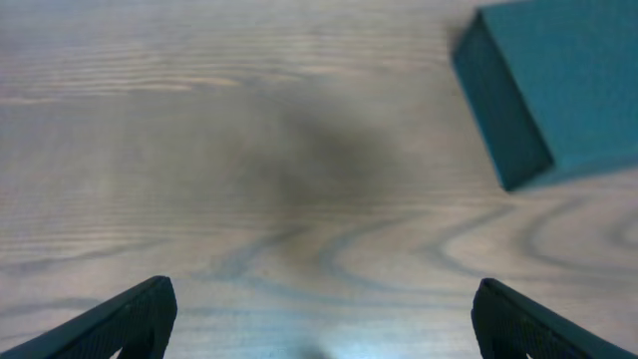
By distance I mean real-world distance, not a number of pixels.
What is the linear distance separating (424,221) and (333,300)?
12.3cm

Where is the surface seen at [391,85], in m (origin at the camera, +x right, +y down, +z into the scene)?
(0.084, -0.114, 0.391)

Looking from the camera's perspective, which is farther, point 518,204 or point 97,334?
point 518,204

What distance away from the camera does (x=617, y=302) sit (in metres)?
0.311

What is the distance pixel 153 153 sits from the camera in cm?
36.2

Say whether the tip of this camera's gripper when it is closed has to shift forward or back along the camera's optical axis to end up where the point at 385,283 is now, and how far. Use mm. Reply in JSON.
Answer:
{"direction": "forward", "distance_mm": 222}

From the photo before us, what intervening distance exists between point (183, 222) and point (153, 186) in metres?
0.055

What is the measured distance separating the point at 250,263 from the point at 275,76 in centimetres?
22.3

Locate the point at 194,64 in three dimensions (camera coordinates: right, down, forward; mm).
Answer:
(-158, -144, 401)

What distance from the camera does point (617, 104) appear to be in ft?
0.933

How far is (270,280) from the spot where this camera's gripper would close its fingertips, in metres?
0.237

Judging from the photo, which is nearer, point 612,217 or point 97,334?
point 97,334

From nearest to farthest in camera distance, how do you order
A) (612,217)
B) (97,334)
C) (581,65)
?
(97,334) < (581,65) < (612,217)

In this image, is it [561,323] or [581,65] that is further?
[581,65]

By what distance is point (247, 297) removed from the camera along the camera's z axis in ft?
1.026

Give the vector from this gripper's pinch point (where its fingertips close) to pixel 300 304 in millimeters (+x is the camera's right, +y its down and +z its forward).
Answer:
(-19, 86, 216)

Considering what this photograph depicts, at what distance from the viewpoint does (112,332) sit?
0.224 feet

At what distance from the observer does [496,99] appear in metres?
0.330

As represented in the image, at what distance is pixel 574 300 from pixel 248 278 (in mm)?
319

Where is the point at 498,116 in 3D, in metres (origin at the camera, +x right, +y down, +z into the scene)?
(0.183, -0.066, 0.332)

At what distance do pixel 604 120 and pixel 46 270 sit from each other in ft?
1.782

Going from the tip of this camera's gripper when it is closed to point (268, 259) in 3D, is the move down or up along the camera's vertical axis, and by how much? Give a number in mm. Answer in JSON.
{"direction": "down", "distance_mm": 46}

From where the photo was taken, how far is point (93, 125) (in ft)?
1.225

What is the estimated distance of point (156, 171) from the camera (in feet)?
1.165

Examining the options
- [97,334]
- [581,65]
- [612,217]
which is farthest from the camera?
[612,217]

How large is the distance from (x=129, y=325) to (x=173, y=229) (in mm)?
282

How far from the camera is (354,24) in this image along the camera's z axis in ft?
1.385
